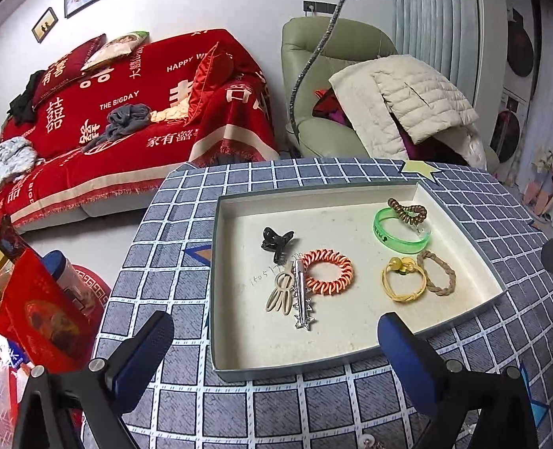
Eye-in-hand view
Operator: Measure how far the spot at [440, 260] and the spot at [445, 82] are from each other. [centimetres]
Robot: 80.8 centimetres
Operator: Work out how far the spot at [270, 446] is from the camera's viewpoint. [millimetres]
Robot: 119 millimetres
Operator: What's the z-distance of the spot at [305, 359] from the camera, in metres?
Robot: 0.171 metres
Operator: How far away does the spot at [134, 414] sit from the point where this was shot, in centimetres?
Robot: 12.7 centimetres
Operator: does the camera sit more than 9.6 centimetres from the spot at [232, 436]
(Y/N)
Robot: Y
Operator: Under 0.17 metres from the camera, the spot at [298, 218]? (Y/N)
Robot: N
